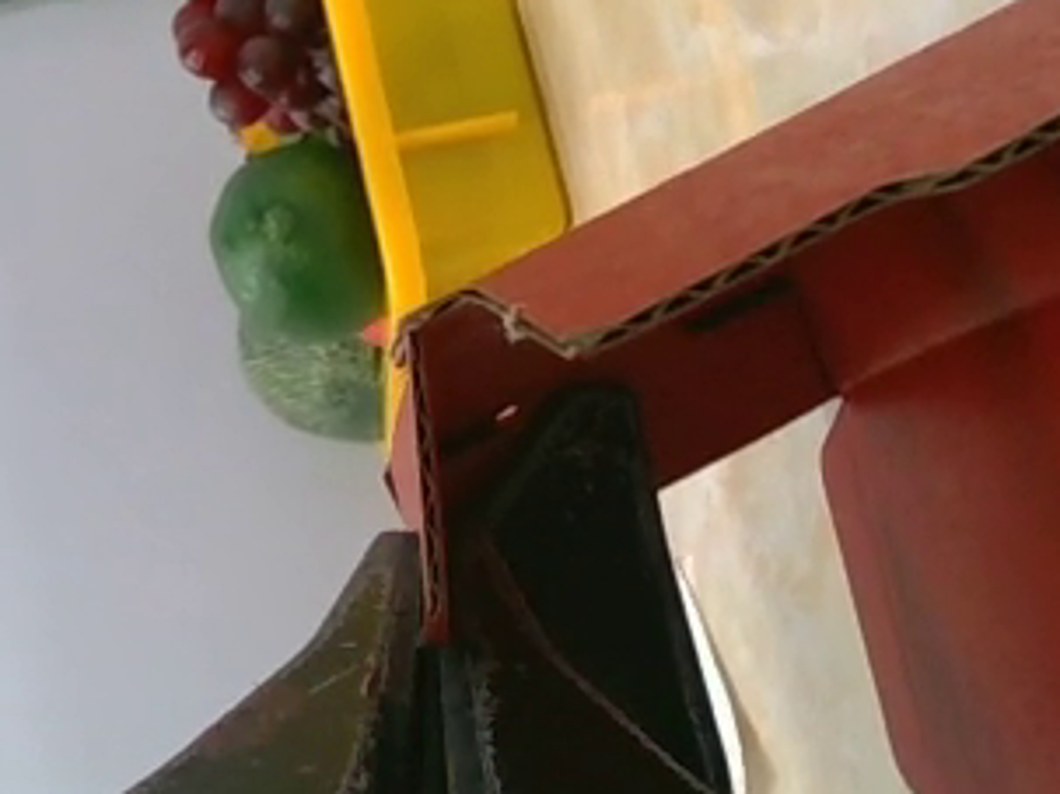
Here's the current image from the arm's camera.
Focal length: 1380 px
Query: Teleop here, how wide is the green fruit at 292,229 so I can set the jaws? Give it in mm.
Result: 51 millimetres
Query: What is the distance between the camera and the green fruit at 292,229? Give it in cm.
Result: 42.5 centimetres
